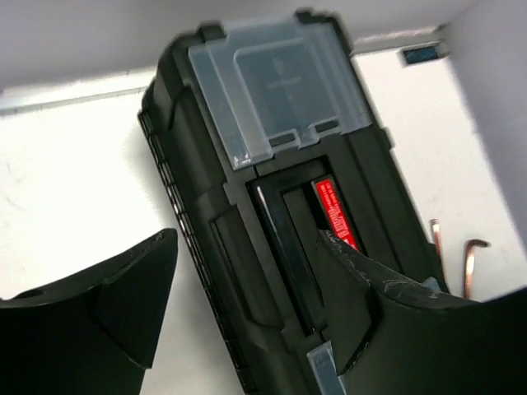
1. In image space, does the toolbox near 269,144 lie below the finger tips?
No.
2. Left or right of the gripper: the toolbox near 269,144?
To center on the toolbox near 269,144, the arm must translate right.
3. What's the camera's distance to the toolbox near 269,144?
The toolbox near 269,144 lies at roughly 26 cm from the camera.
